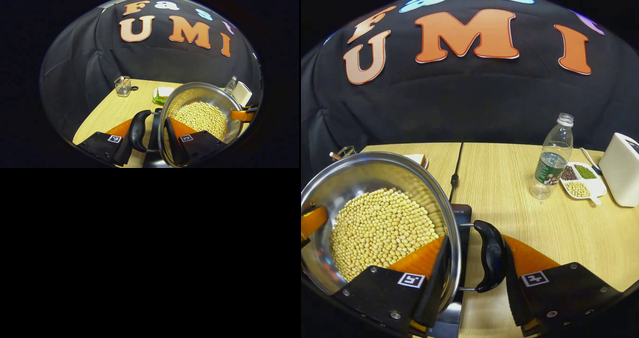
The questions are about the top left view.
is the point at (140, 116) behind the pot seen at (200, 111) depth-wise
no
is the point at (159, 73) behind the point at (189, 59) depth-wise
yes
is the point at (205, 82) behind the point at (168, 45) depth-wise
yes
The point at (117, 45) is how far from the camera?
53.4 cm
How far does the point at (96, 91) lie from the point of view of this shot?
60.6 cm
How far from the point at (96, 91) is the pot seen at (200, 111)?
81.3 cm
